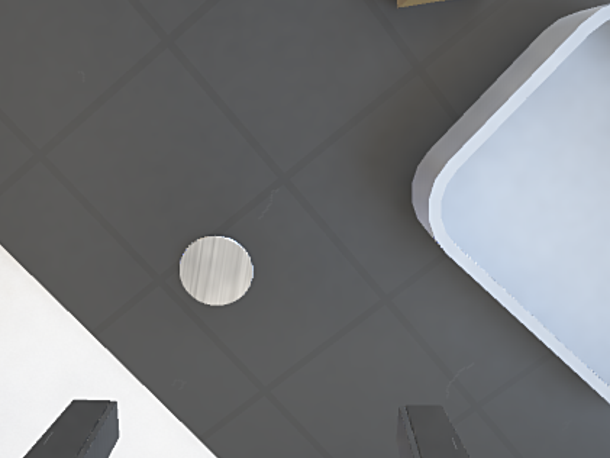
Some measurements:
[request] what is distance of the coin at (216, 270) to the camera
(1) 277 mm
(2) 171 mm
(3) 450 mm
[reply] (2)
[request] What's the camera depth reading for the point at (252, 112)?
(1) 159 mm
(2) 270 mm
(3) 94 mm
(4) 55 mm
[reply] (1)
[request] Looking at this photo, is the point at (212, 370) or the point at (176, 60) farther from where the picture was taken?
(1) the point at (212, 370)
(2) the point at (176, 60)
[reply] (1)
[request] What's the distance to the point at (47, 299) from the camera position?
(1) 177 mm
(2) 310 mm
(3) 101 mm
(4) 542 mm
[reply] (1)
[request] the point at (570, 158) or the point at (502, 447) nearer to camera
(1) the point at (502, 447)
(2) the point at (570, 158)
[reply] (2)
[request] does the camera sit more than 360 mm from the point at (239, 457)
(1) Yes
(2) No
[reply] (2)
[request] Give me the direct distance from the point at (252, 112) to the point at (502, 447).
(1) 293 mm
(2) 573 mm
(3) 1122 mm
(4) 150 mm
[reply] (4)
